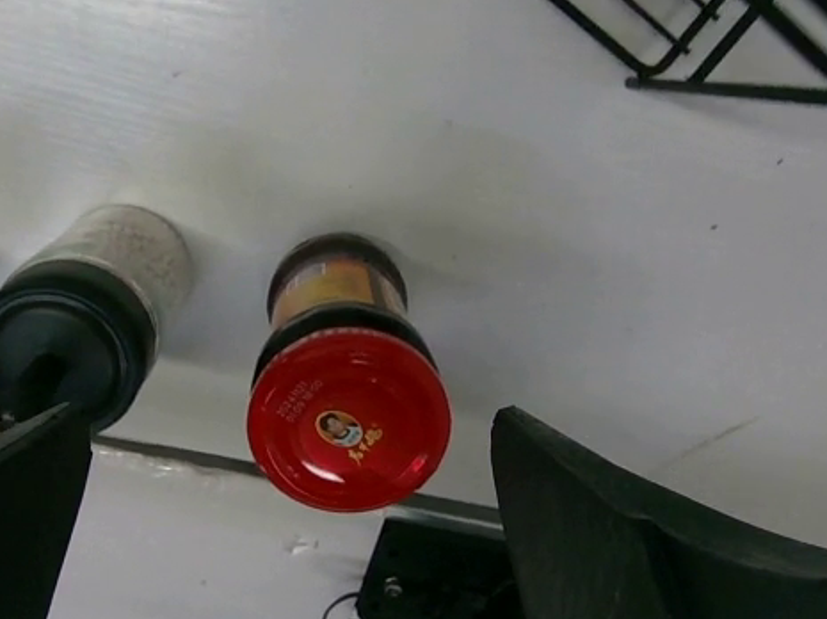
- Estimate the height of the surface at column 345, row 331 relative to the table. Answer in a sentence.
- Relative to the table, the height of the surface at column 345, row 331 is 13 centimeters.
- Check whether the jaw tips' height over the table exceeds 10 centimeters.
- yes
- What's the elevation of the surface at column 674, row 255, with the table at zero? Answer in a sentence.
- The surface at column 674, row 255 is 0 centimeters above the table.
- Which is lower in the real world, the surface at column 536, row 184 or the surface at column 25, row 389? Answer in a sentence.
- The one that's lower is the surface at column 536, row 184.
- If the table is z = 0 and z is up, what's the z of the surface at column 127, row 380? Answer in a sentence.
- The surface at column 127, row 380 is 11 centimeters above the table.
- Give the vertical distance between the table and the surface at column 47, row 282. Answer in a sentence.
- Measured up from the table, the surface at column 47, row 282 is at 10 centimeters.
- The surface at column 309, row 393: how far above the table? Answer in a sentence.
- Relative to the table, the height of the surface at column 309, row 393 is 13 centimeters.
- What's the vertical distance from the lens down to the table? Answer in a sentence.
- The camera is 33 centimeters above the table.
